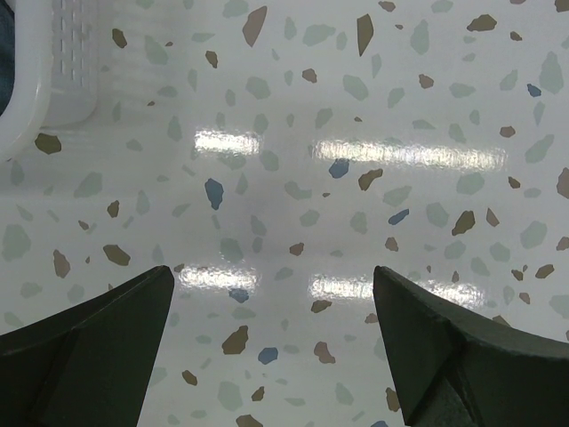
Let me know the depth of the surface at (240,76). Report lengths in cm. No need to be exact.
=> 24 centimeters
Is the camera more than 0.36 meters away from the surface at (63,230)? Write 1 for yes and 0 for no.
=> 0
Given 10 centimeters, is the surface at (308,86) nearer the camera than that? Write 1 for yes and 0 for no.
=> 0
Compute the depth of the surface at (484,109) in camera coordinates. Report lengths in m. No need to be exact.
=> 0.23 meters
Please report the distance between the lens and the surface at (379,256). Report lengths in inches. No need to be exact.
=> 10 inches
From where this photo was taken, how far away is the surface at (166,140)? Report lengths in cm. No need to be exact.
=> 24 centimeters
